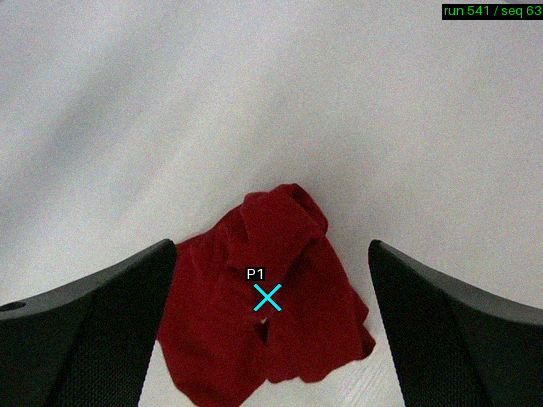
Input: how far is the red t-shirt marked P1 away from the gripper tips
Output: 15.5 cm
